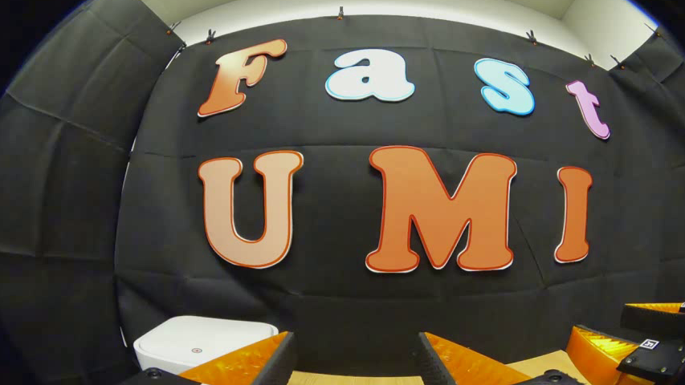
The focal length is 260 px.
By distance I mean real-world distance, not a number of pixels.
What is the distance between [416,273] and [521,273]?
0.977ft

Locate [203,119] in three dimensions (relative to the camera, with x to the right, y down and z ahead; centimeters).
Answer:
(-47.4, -29.5, 75.7)

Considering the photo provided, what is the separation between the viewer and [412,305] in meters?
0.558

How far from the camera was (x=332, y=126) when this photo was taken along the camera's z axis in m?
0.653

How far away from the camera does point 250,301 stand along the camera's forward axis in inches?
24.77

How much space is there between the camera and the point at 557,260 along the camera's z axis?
0.513 m

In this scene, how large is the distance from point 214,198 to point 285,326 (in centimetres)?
45.9

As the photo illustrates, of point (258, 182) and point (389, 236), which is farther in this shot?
point (258, 182)

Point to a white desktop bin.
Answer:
(195, 339)

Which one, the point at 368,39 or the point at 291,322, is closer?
the point at 291,322

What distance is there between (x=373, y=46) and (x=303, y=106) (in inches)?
13.51

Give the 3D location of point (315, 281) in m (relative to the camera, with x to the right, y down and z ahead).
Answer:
(-0.070, 0.249, 0.596)

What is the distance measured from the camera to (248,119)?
2.347 ft

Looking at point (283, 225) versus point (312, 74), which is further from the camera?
point (312, 74)

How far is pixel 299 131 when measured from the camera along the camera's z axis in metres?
0.668

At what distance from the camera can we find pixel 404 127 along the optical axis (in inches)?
24.50

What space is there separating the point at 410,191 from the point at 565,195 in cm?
47.2

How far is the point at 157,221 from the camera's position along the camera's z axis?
65.4 centimetres
